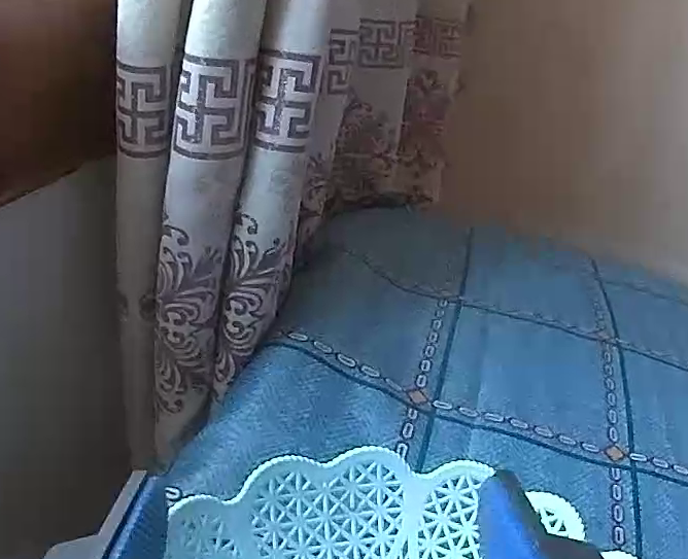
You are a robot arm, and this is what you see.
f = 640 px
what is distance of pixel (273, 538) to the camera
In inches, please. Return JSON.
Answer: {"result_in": 9.1}
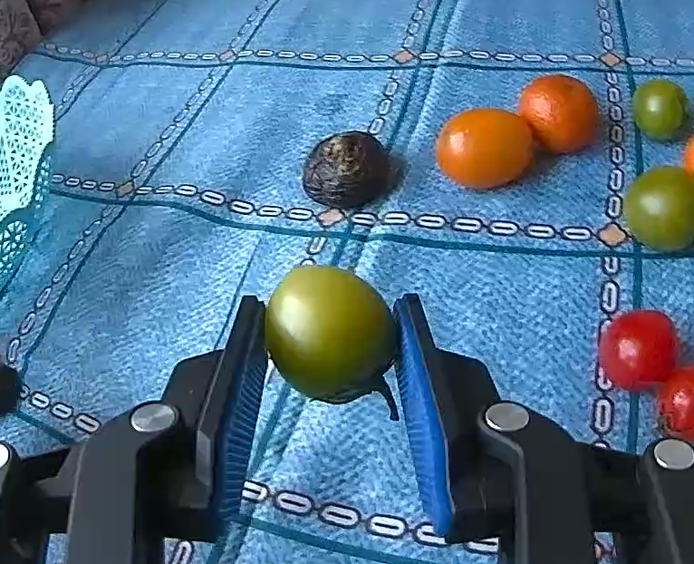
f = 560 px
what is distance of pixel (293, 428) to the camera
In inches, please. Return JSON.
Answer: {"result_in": 7.8}
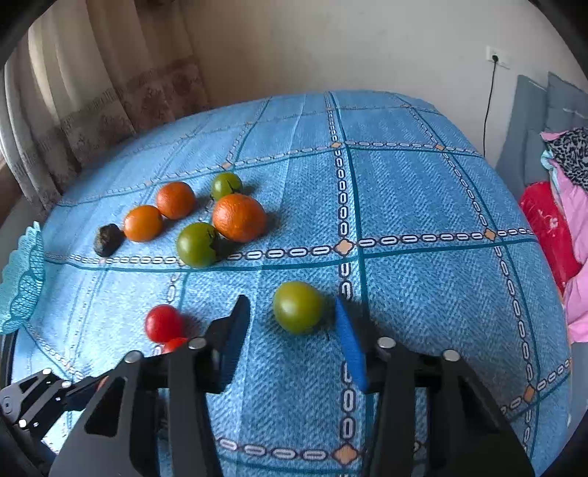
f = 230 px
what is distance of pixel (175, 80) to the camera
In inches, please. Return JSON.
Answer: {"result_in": 28.6}
